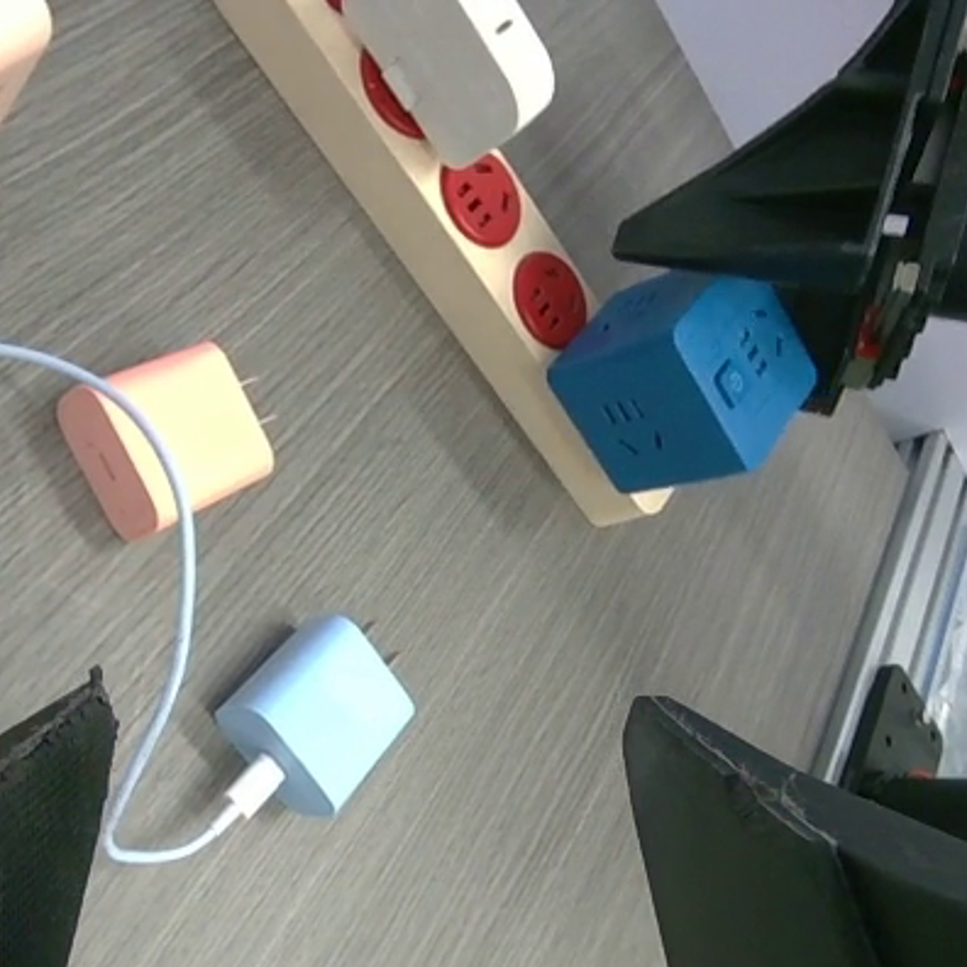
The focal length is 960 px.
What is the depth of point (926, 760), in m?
0.54
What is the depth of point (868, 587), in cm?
55.2
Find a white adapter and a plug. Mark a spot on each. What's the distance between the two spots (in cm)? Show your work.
White adapter: at (462, 62), depth ≈ 28.9 cm
Plug: at (323, 709), depth ≈ 26.8 cm
Gap across the image ≈ 19.8 cm
Depth gap = 28.9 - 26.8 = 2.1 cm
Straight-line distance = √(gap across the image² + depth gap²) = √(19.8² + 2.1²) = 19.9 cm
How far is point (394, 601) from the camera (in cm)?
32.6
